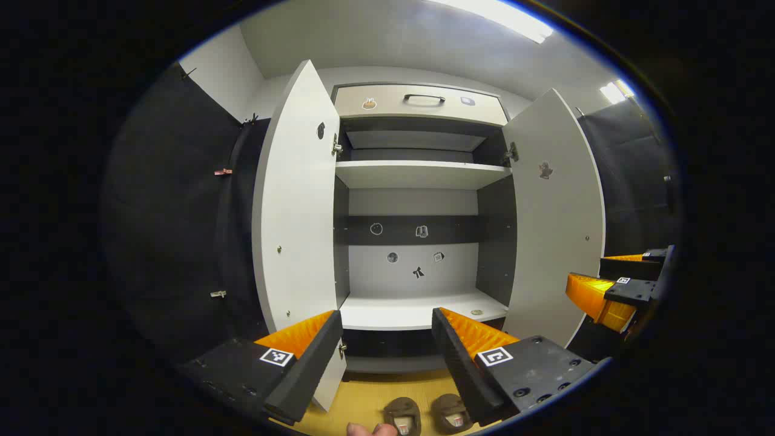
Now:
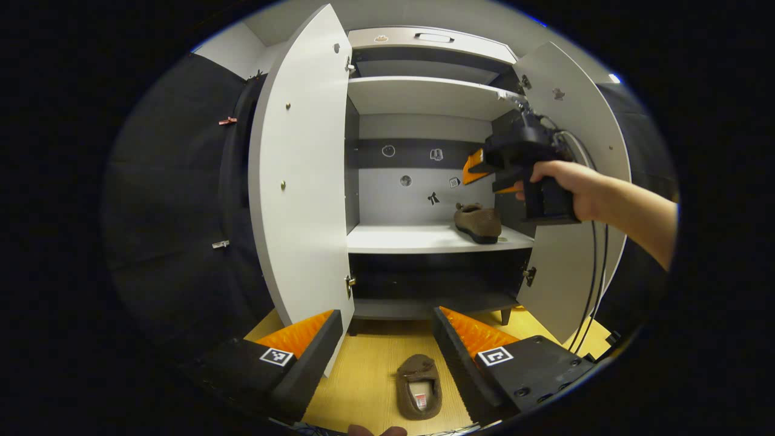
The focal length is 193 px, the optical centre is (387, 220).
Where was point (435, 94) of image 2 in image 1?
[420, 176]
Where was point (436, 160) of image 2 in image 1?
[421, 237]
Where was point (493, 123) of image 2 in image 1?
[479, 193]
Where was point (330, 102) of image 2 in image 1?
[316, 208]
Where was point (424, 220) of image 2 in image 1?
[410, 294]
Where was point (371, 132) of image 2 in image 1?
[360, 208]
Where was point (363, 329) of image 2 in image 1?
[355, 378]
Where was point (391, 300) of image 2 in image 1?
[378, 363]
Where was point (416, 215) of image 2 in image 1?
[402, 289]
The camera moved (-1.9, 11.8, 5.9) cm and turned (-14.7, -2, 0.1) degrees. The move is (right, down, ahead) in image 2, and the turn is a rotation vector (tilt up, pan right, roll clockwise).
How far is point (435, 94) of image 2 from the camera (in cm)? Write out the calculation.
Match in image 1: (420, 176)
Lens distortion: too large to triangulate
Depth by eye ≈ 39.6 cm
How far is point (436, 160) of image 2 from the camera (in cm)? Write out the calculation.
Match in image 1: (421, 237)
Lens distortion: too large to triangulate
Depth by eye ≈ 62.1 cm
